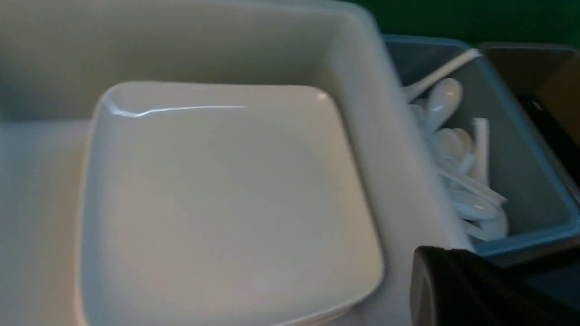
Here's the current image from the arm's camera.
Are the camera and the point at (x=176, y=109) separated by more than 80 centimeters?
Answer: no
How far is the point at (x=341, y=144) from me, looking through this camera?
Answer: Estimated at 40.6 centimeters.
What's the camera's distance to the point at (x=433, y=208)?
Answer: It's about 31.9 centimeters away.
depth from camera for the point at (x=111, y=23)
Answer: Looks like 36.9 centimeters.
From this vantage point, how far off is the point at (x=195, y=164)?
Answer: It's 37.1 centimeters away.
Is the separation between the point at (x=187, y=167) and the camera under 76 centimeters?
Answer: yes
